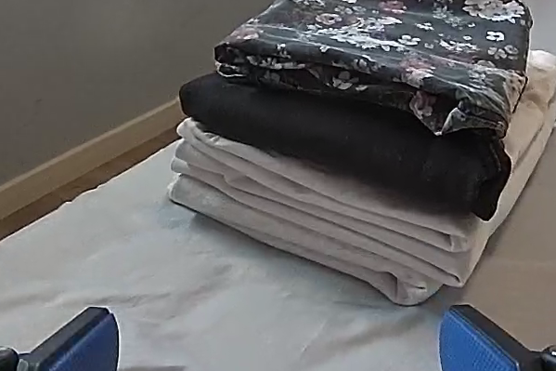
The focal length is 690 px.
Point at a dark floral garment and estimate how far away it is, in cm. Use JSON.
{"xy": [400, 18], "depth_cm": 61.0}
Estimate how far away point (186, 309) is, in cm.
51.4
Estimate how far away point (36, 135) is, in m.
1.485
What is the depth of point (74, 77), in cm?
152.5
